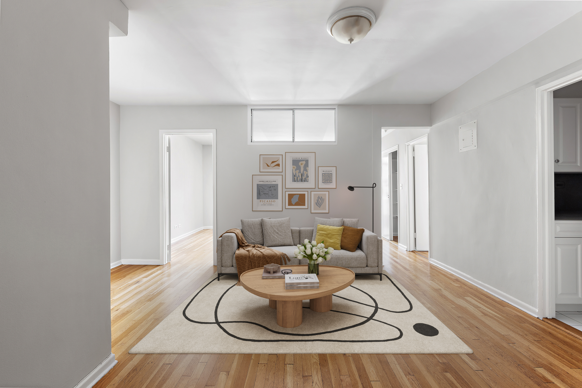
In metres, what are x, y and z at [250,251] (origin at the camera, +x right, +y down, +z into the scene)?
(-0.57, 0.82, 3.77)

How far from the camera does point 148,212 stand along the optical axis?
470 centimetres

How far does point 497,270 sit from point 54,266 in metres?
4.25

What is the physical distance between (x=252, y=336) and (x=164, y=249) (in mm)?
3085

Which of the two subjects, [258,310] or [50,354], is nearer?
[50,354]

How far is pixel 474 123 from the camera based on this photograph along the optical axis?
3.66m

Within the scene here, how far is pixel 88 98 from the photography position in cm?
177

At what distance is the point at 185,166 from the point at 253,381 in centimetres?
682

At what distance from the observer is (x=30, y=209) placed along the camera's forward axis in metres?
1.36

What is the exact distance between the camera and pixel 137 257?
4730 millimetres

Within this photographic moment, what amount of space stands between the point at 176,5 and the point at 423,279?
430cm

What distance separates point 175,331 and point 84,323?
849 millimetres

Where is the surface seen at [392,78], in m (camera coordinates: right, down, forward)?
(1.37, -1.57, 3.61)

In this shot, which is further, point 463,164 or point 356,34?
point 463,164

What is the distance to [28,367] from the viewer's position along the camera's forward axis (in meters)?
1.33

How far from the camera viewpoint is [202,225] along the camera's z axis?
9.16 m

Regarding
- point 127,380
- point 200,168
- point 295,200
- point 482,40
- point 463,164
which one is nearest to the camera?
point 127,380

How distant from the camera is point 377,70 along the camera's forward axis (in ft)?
11.1

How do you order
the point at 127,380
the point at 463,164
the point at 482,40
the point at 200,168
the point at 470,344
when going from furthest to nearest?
the point at 200,168 > the point at 463,164 > the point at 482,40 > the point at 470,344 > the point at 127,380

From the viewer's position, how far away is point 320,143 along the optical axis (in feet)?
15.7

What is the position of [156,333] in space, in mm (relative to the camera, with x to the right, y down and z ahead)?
(-1189, 1234, 2359)

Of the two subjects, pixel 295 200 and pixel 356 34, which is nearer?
pixel 356 34

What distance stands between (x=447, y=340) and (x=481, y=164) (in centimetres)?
241
